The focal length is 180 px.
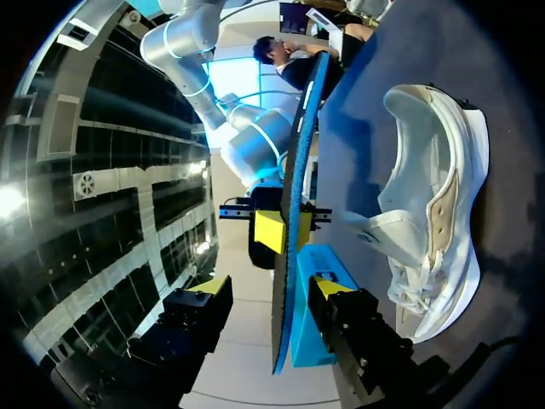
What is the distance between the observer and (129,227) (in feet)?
10.297

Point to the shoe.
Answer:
(434, 205)

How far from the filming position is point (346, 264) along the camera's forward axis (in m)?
0.487

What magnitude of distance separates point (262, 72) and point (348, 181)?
1.555 m

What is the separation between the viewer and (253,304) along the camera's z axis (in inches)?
89.39

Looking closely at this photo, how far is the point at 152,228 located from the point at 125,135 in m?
2.428

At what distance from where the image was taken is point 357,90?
389 millimetres

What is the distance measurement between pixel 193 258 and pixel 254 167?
6.244 metres

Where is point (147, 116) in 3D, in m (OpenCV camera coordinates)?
(-3.071, -2.295, 3.271)

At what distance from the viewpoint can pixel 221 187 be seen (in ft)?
7.973

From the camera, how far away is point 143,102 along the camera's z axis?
2.999m

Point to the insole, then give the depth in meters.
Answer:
(288, 246), 0.096 meters

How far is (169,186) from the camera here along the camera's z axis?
14.639ft

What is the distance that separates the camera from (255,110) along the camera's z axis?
429 mm

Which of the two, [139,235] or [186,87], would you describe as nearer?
[186,87]

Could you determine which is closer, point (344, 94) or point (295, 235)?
point (295, 235)

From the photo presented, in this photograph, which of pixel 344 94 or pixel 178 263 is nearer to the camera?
pixel 344 94

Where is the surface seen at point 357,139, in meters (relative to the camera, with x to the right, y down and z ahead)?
(0.241, -0.193, 0.437)

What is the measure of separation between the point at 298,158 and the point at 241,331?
2263 millimetres
